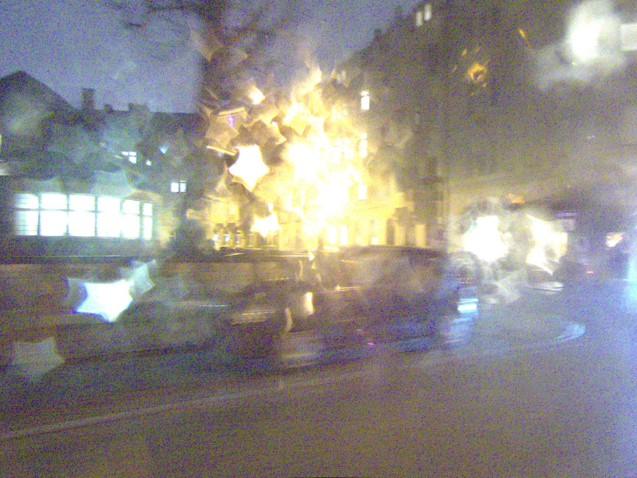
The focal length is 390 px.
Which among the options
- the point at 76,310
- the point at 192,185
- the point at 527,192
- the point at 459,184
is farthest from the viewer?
the point at 459,184

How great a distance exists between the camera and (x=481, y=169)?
72.9ft

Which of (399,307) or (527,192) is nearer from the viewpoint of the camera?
(399,307)

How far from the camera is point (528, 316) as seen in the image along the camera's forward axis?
825cm

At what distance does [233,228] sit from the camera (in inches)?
2100

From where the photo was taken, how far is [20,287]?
20.9 ft

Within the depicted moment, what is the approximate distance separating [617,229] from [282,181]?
35.8 metres

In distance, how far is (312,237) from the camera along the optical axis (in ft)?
136

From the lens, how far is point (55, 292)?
6542 millimetres

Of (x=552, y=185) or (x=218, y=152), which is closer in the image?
(x=218, y=152)

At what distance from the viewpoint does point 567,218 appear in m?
15.2

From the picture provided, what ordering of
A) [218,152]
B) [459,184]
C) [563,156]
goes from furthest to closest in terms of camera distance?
[459,184]
[563,156]
[218,152]

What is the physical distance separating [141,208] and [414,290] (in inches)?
992

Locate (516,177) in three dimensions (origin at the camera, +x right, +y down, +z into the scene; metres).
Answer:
(10.20, -3.04, 19.86)

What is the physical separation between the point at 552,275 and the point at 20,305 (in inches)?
669

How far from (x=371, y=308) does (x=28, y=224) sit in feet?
84.7

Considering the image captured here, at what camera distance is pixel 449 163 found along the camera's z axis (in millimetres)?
24065

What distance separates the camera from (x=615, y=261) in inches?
604

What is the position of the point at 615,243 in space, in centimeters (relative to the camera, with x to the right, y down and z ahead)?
(1305, 20, 1675)

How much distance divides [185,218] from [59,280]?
5.28m

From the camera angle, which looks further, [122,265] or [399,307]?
[122,265]

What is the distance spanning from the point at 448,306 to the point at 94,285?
19.1 ft

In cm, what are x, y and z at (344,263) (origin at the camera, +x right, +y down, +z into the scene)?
(33, 30, 493)
